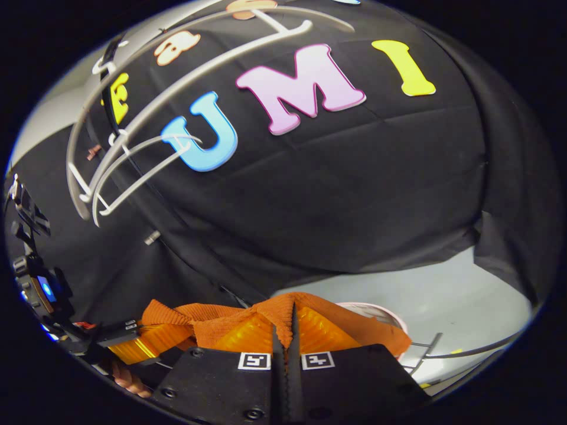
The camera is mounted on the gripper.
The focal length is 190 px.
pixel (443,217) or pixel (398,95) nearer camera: pixel (398,95)
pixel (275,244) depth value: 0.918 m
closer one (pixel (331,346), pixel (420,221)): pixel (331,346)
